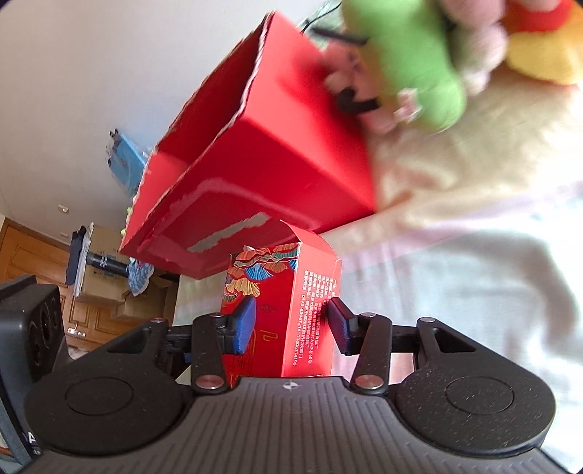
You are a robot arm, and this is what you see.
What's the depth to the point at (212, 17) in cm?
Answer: 46.8cm.
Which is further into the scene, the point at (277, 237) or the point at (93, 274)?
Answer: Farther: the point at (93, 274)
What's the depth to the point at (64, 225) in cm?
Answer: 105.8cm from the camera.
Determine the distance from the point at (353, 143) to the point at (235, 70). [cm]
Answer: Estimated: 16.7cm.
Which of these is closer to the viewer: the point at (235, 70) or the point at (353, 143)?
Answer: That would be the point at (353, 143).
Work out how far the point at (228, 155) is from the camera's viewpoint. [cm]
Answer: Somewhere near 14.6cm.
